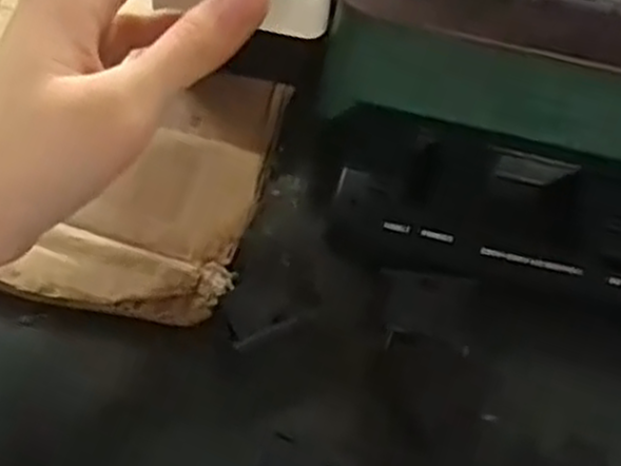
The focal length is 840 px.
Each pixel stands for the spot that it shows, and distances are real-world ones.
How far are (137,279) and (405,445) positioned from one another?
110 millimetres

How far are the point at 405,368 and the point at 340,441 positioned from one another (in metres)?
0.035

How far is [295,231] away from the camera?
31.8cm

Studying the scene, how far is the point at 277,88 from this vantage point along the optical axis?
34.6 centimetres

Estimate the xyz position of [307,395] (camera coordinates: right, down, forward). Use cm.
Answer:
(-0.1, 5.5, 28.5)

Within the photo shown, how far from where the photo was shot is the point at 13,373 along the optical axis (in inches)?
11.10

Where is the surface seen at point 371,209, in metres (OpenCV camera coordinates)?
(0.022, -0.009, 0.311)

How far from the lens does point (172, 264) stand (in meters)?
0.304

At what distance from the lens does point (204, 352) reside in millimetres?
288

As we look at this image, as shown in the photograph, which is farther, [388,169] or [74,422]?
[388,169]

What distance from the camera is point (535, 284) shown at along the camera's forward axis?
30.5 cm

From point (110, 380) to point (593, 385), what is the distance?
0.552 feet

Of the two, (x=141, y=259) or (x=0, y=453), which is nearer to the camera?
(x=0, y=453)

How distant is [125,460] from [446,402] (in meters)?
0.110

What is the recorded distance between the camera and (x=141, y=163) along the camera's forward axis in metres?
0.323

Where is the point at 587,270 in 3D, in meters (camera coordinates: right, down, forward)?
(0.100, 0.014, 0.308)

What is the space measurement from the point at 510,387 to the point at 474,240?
0.054 meters

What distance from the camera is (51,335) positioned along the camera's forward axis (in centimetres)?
28.8

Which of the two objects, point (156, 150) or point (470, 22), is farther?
point (156, 150)

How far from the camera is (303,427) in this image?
0.280 metres

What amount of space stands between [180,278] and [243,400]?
0.051 metres
